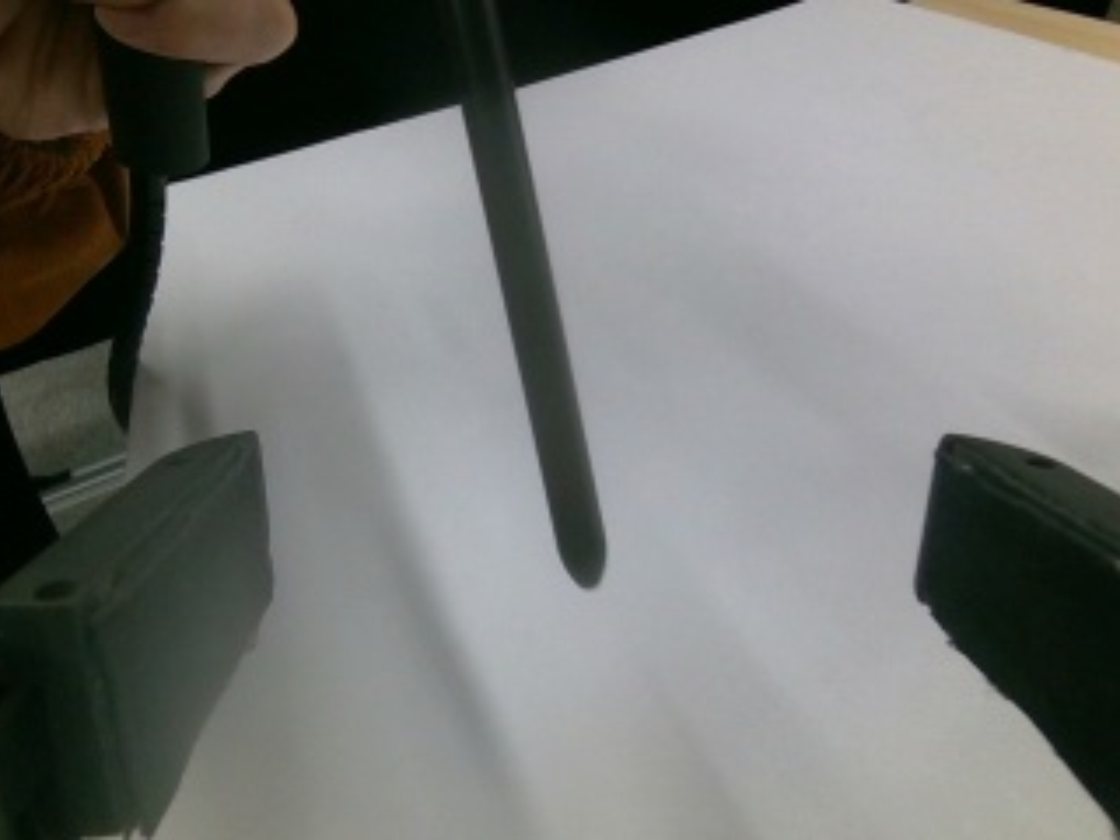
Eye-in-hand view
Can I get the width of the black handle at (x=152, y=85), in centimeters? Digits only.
2.2

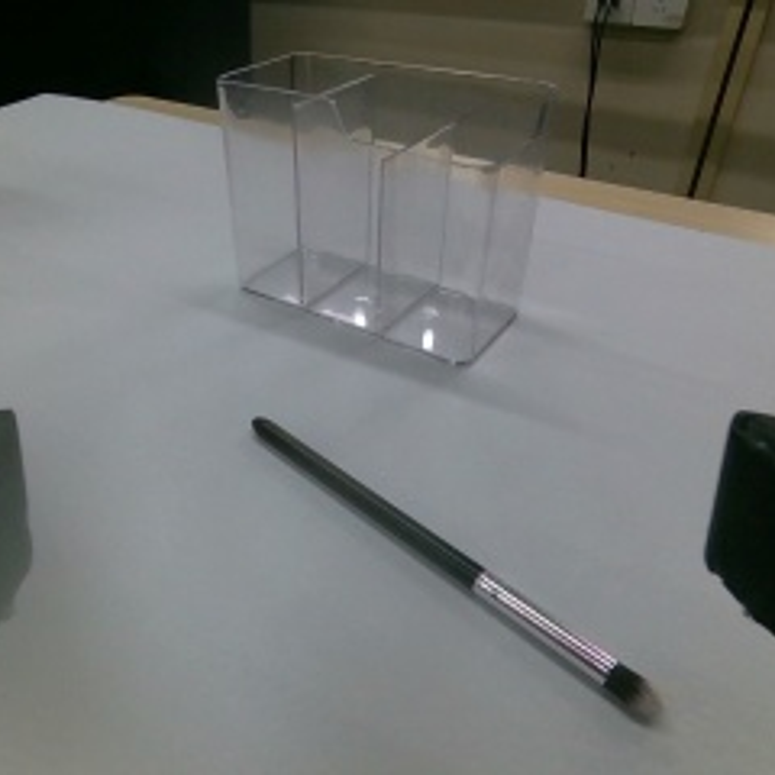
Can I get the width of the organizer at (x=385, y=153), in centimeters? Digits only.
13.1

